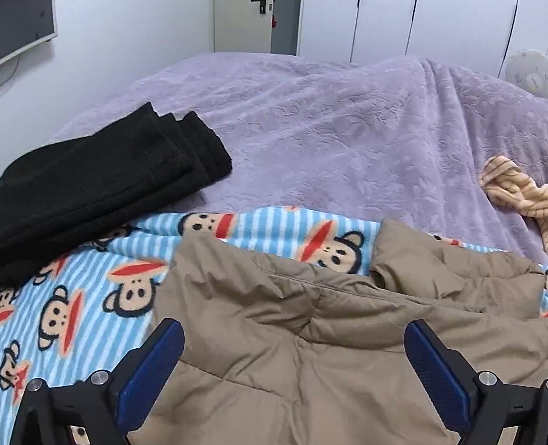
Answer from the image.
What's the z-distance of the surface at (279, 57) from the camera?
93.4 centimetres
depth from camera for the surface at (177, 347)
9.8 centimetres
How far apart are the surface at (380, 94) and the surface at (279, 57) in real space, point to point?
60.0 centimetres
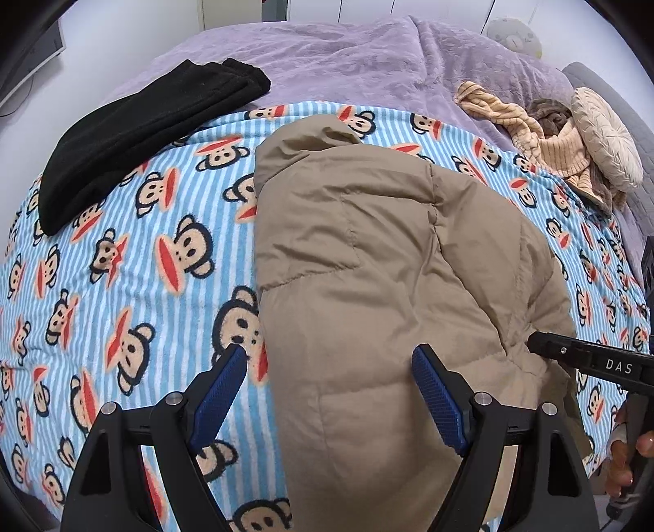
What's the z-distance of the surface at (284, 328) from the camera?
14.0 centimetres
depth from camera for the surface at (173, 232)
23.9 centimetres
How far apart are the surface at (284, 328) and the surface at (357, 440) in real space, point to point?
7.3 centimetres
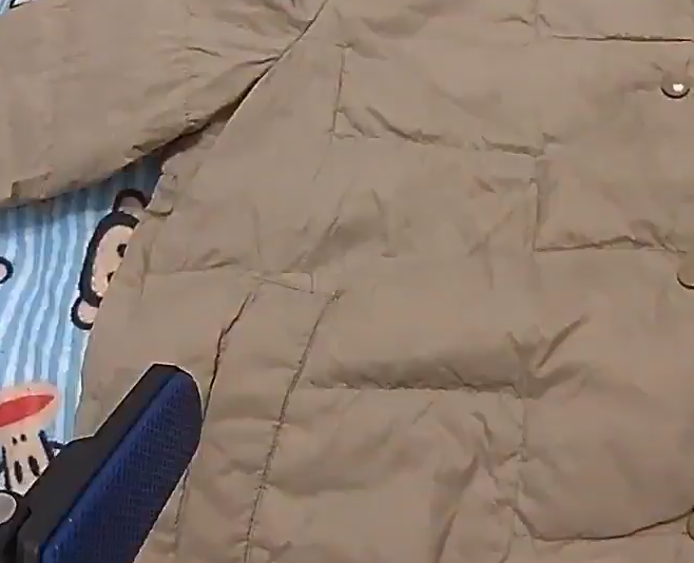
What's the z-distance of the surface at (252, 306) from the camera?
28.9 centimetres
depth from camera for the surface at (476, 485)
23.7 centimetres
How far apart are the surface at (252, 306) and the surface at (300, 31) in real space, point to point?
15.0 centimetres
